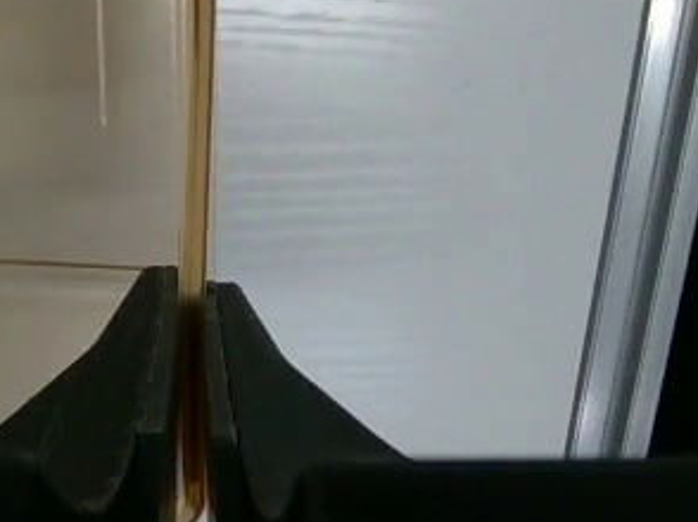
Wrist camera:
Find the distance between the point at (24, 51) and the camera.
a) 10.6 centimetres b) 20.7 centimetres
Answer: b) 20.7 centimetres
Tell me if the metal rail located at (673, 60) is farther away than the point at (148, 307).
a) No b) Yes
Answer: b) Yes
Can you tell how far the point at (340, 17) is from the camera?
a) 14.3 centimetres b) 37.4 centimetres c) 23.1 centimetres d) 60.5 centimetres
Answer: c) 23.1 centimetres
Tell me whether the point at (589, 124) is closer to the camera than the point at (153, 22).
a) No b) Yes
Answer: a) No
I'd like the distance from the camera to the point at (689, 134).
a) 27.1 centimetres b) 13.7 centimetres c) 19.3 centimetres
Answer: a) 27.1 centimetres
In this image, is the point at (677, 323) over 10 centimetres away from the camera?
a) Yes b) No
Answer: a) Yes
